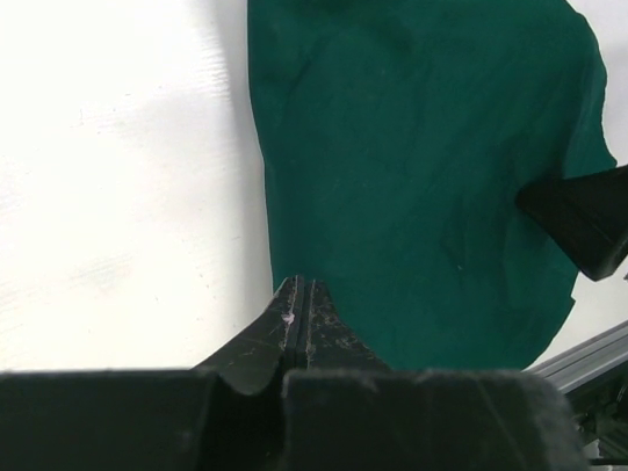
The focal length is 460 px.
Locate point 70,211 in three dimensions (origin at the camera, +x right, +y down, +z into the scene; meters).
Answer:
(-0.141, -0.014, 0.264)

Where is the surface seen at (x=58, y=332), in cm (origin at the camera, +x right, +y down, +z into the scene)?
(-15.4, 5.8, 27.5)

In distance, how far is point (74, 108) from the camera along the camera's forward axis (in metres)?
0.253

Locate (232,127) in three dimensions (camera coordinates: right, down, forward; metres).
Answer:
(-0.051, -0.068, 0.285)

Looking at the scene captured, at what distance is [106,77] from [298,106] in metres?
0.110

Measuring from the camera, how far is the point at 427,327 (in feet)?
0.992

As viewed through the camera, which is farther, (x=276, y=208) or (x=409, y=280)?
(x=409, y=280)

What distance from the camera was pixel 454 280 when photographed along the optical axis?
11.93 inches

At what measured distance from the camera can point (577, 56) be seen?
287 mm

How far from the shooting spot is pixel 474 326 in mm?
318

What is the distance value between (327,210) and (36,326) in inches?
7.31

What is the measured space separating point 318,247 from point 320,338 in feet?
0.550

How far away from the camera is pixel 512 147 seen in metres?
0.293

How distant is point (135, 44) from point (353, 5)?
12.4cm

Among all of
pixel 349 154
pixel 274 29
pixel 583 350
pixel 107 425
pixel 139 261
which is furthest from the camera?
pixel 583 350

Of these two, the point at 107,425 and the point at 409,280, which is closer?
the point at 107,425

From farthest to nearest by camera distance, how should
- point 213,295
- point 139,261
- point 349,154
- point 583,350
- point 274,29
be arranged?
point 583,350, point 213,295, point 139,261, point 349,154, point 274,29

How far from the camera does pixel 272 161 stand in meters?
0.256

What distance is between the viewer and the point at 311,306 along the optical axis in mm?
114

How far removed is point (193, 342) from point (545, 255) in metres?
0.258

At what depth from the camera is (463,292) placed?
12.14 inches

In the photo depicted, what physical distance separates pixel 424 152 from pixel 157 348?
211mm
